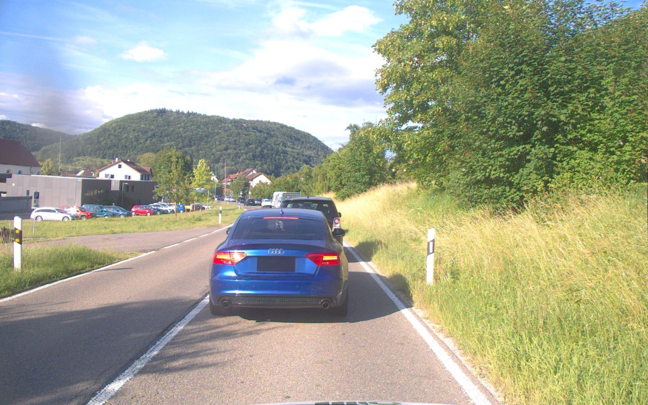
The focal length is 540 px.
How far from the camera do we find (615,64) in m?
15.9

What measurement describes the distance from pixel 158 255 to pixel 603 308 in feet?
37.6

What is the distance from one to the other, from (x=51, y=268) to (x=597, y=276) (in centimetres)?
932

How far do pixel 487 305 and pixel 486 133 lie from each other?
12.7 m

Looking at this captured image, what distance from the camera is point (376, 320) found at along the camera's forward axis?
704 centimetres

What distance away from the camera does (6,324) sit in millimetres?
6517

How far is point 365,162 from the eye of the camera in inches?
2198

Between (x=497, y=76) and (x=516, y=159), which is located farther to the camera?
(x=516, y=159)

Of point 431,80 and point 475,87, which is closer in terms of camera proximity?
point 475,87

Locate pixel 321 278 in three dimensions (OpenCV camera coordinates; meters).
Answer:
(-0.09, 0.89, 6.46)

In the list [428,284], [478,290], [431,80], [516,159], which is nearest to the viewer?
[478,290]

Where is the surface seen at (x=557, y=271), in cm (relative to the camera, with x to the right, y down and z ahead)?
(297, 90, 709)

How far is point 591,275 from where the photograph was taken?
7119 mm

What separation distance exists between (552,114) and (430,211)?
25.4 ft

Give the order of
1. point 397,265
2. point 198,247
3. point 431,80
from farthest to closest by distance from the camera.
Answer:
point 431,80 → point 198,247 → point 397,265

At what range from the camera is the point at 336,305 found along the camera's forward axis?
6.57 meters

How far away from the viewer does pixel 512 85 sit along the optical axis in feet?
55.2

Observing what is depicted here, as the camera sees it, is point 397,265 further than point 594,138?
No

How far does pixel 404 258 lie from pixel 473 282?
15.4ft

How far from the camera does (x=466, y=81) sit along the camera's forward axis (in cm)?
1976

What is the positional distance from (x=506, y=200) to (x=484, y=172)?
115 cm

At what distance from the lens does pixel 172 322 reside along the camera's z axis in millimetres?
6823

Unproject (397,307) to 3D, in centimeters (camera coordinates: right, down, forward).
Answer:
(99, 150, 791)
